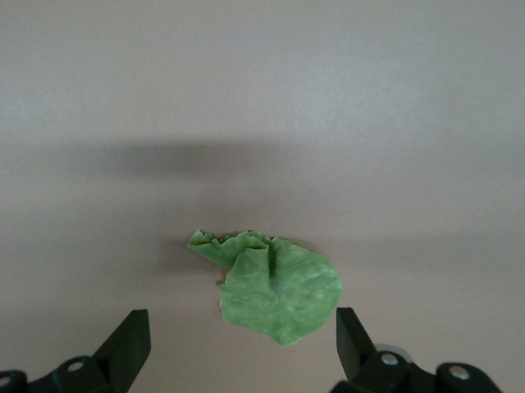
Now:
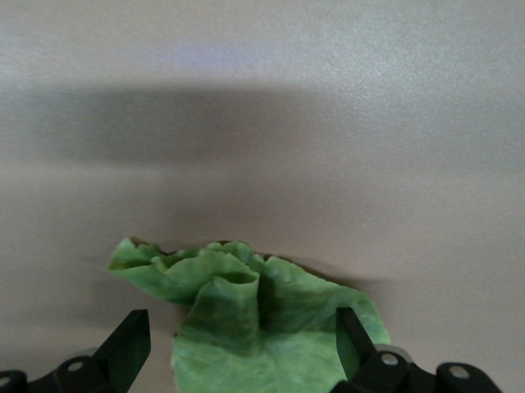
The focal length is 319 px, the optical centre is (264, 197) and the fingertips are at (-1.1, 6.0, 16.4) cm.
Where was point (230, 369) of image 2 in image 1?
[253, 303]
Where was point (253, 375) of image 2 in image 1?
[266, 306]
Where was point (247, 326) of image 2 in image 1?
[263, 276]
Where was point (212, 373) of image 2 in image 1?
[243, 307]
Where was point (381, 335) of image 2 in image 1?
[336, 281]
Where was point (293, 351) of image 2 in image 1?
[288, 292]
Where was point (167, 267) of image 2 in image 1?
[220, 243]
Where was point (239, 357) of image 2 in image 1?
[258, 295]
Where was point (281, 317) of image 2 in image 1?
[281, 271]
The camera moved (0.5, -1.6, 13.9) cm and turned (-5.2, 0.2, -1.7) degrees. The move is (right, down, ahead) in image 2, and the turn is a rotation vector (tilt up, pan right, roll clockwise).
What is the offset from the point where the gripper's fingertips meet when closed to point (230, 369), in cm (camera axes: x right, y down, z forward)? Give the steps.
Same point in image 1: (253, 303)
Lens distortion: small
Without the rotation = (253, 303) rotated by (5.2, -0.2, 1.7) degrees = (250, 271)
Parallax in y = 271 - 369 = -98 px
Pixels from centre = 271 - 197 = 74 px
Depth = (focal length * move down - pixels from centre * move ahead) / parallax = (319 * (-1.6) - 74 * 13.9) / (-98) = (-510.4 - 1028.6) / (-98) = -1539 / (-98) = 15.7 cm
Right of the camera = (x - centre x) * depth / focal length = (230 - 264) * 15.7 / 319 = -1.7 cm
Down from the camera = (y - centre y) * depth / focal length = (369 - 197) * 15.7 / 319 = 8.5 cm
Offset = (right, down, depth) - fingertips = (-1.7, 8.5, 15.7) - (-1.1, 6.0, 16.4) = (-0.6, 2.5, -0.7) cm
Between the fingers? no
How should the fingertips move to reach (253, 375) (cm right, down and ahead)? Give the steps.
Same point in image 1: (266, 306)
Lens distortion: small
Without the rotation = (266, 306) rotated by (5.2, -0.2, 1.7) degrees = (262, 275)
Parallax in y = 275 - 375 = -100 px
Pixels from centre = 275 - 197 = 78 px
Depth = (focal length * move down - pixels from centre * move ahead) / parallax = (319 * (-1.6) - 78 * 13.9) / (-100) = (-510.4 - 1084.2) / (-100) = -1594.6 / (-100) = 15.9 cm
Right of the camera = (x - centre x) * depth / focal length = (253 - 264) * 15.9 / 319 = -0.5 cm
Down from the camera = (y - centre y) * depth / focal length = (375 - 197) * 15.9 / 319 = 8.9 cm
Offset = (right, down, depth) - fingertips = (-0.5, 8.9, 15.9) - (-1.1, 6.0, 16.4) = (0.6, 2.9, -0.5) cm
Between the fingers? no
